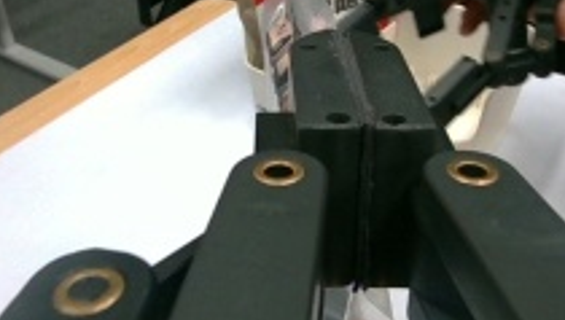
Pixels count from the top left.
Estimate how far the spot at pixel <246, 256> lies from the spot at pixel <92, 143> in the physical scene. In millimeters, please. 485 mm.
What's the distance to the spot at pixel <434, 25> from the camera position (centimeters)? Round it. 33 cm.
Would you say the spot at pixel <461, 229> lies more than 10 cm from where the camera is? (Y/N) N.
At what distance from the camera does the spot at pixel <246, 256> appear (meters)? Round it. 0.06 m.
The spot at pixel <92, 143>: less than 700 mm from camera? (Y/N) Y.
